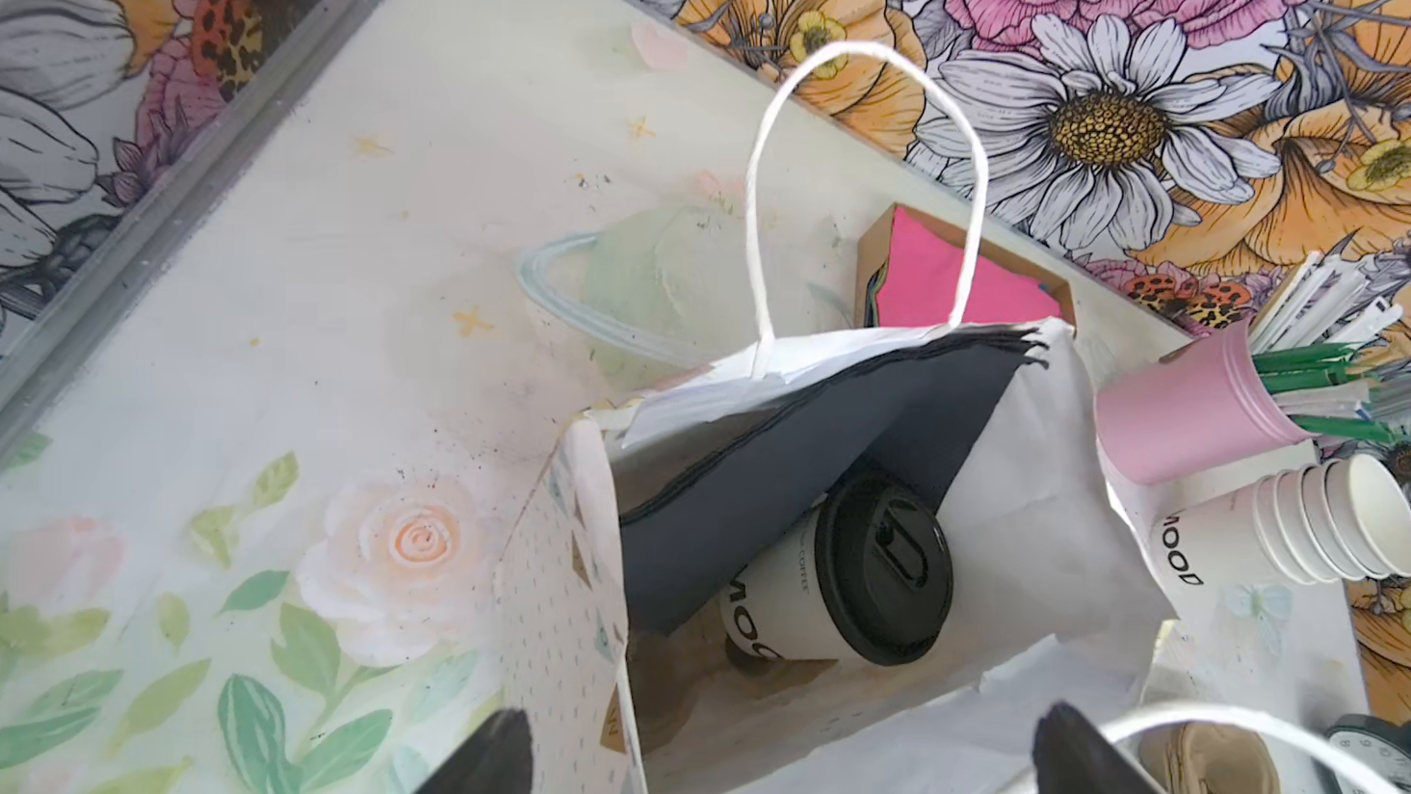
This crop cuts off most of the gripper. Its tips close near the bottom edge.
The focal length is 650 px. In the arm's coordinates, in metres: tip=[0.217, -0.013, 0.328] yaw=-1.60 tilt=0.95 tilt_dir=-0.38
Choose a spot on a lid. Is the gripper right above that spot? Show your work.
Lid: pixel (883, 559)
Spot straight below the gripper: (543, 696)
Offset right in the picture ≈ 0.137 m
Offset up in the picture ≈ 0.059 m
Picture right, in the arm's axes = (cos(yaw), sin(yaw)) = (cos(-1.60), sin(-1.60)) = (-0.029, -1.000)
Picture up, in the arm's axes = (-sin(yaw), cos(yaw)) = (1.000, -0.029)
Move = offset right × picture right + offset up × picture up = 0.137 × (-0.029, -1.000) + 0.059 × (1.000, -0.029) = (0.055, -0.139) m
Target = tip + move = (0.217, -0.013) + (0.055, -0.139) = (0.272, -0.152) m
Distance to move = √(0.055² + (-0.139)²) = 0.149 m
Lined up (within 0.02 m)? 0.149 ≥ 0.02, so no
